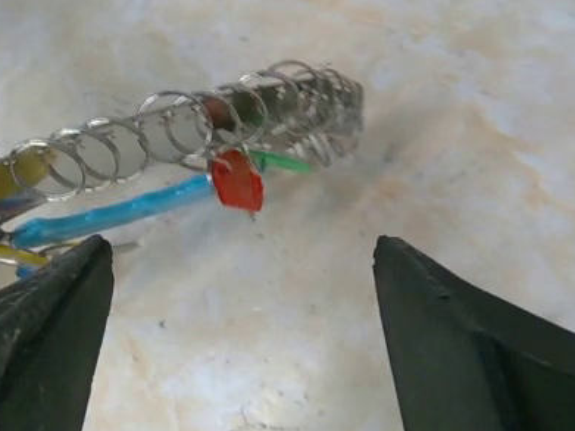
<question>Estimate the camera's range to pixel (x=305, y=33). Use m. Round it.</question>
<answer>roughly 0.29 meters</answer>
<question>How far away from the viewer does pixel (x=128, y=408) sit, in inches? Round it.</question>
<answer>roughly 11 inches</answer>
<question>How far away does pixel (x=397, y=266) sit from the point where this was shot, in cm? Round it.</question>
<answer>roughly 13 centimeters</answer>
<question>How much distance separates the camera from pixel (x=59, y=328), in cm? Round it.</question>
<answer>roughly 11 centimeters</answer>
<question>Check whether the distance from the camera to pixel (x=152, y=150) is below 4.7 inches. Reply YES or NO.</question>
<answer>NO</answer>
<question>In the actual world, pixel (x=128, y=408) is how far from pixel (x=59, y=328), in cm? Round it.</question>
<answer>roughly 19 centimeters</answer>
